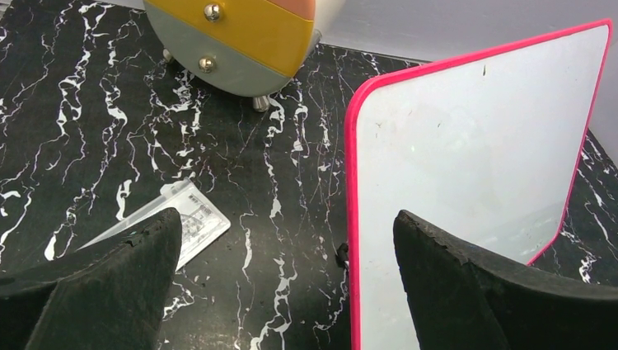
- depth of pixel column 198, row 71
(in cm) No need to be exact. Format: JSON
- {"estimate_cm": 49}
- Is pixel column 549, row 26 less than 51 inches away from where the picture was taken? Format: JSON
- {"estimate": true}
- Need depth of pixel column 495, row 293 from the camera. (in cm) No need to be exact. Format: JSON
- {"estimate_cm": 8}
